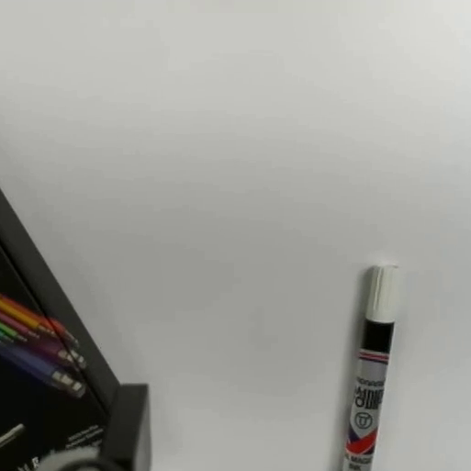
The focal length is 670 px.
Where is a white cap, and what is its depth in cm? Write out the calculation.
Pixel: (382, 308)
Edge pixels: (381, 323), (386, 265)
Apparent size = √((386 − 381)² + (323 − 265)²) = 58 px
Real size ≈ 2.9 cm
Depth = focal length × real size ÷ apparent size = 670 × 2.9 ÷ 58 = 33.5 cm
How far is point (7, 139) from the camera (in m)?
0.346
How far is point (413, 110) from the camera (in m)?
0.326
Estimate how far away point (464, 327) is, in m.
0.354
